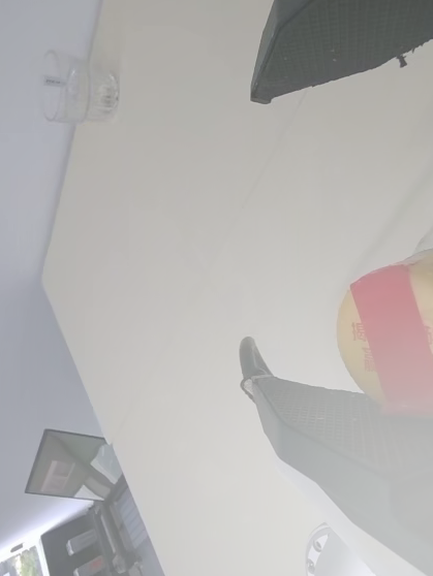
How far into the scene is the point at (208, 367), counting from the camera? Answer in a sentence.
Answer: Measured from the camera, the point at (208, 367) is 42.9 cm away.
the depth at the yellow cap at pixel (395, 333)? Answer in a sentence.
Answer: Seen from the camera, the yellow cap at pixel (395, 333) lies at a depth of 7.4 cm.
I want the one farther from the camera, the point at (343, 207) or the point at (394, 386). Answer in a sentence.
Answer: For the point at (343, 207) versus the point at (394, 386), the deeper object is the point at (343, 207).
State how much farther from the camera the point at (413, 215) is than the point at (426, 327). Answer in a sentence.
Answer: The front-to-back separation from the point at (426, 327) back to the point at (413, 215) is 17.3 cm.
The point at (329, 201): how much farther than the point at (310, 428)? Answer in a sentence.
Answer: Compared with the point at (310, 428), the point at (329, 201) is farther from the lens by 21.9 cm.
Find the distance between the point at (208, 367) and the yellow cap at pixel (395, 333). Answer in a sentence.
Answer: From the point at (208, 367) to the yellow cap at pixel (395, 333) it is 36.6 cm.
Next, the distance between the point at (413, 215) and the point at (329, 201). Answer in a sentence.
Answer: distance from the point at (413, 215) to the point at (329, 201) is roughly 6.3 cm
